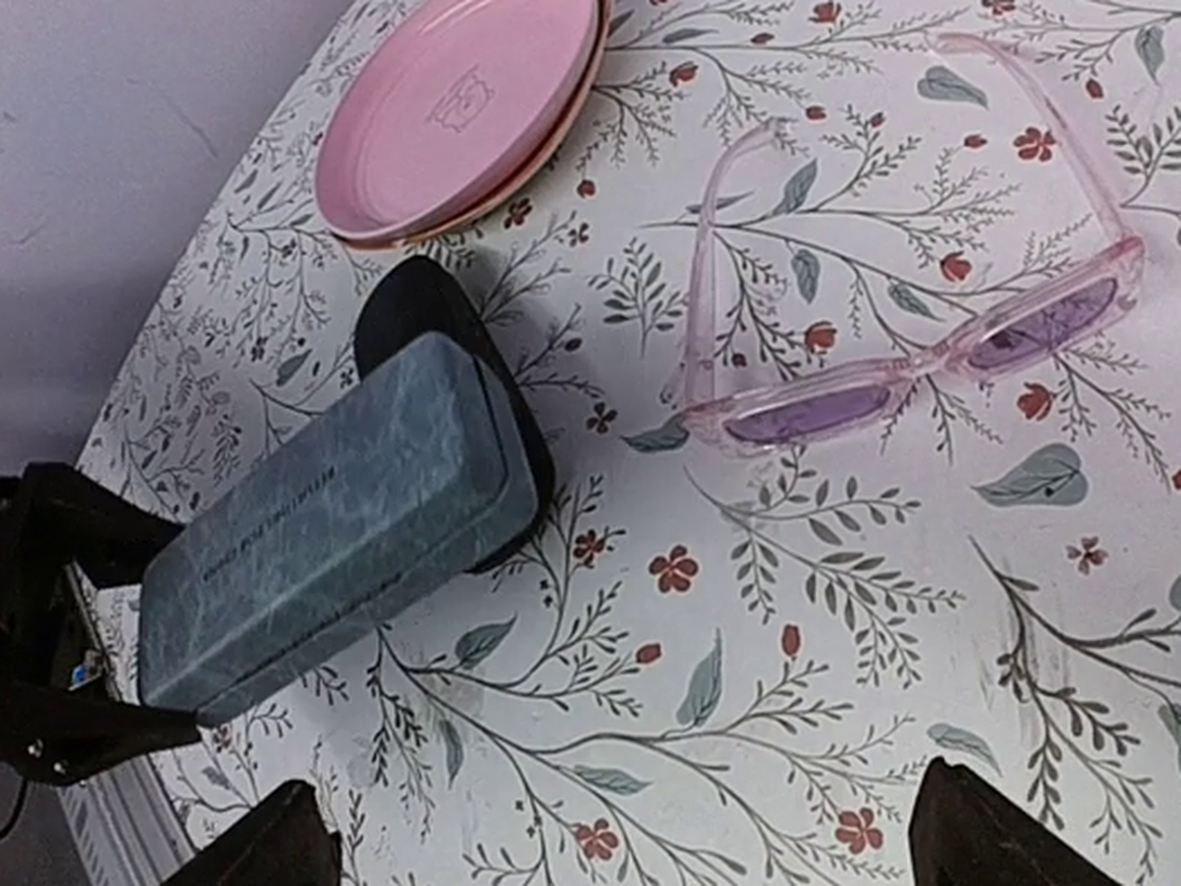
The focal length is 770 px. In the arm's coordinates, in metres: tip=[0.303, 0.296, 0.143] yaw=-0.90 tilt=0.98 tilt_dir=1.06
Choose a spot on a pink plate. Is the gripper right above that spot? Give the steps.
Pink plate: pixel (467, 86)
Going straight down, the gripper lands at: (859, 780)
Gap right in the picture ~ -0.152 m
Gap up in the picture ~ 0.354 m
Picture right, in the arm's axes = (cos(yaw), sin(yaw)) = (cos(-0.90), sin(-0.90)) = (0.622, -0.783)
Picture up, in the arm's axes = (-sin(yaw), cos(yaw)) = (0.783, 0.622)
Move = gap right * picture right + gap up * picture up = -0.152 * (0.622, -0.783) + 0.354 * (0.783, 0.622) = (0.183, 0.339) m
Target = tip + move = (0.303, 0.296) + (0.183, 0.339) = (0.486, 0.635) m
Distance to move = sqrt(0.183**2 + 0.339**2) = 0.385 m
Lined up (within 0.02 m)? 0.385 >= 0.02, so no
